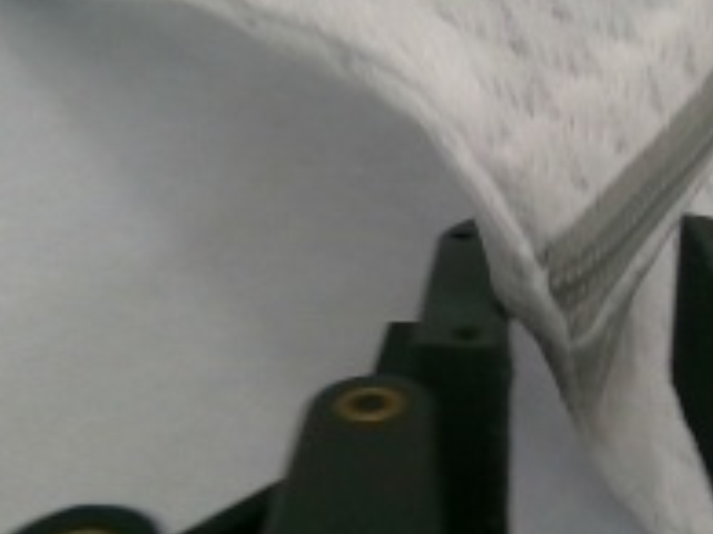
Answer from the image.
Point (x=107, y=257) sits 130 mm from the camera.
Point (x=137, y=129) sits 137 mm from the camera.
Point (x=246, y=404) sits 128 mm from the camera.
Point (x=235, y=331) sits 130 mm from the camera.
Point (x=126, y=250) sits 130 mm from the camera.
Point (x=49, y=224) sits 131 mm from the camera.
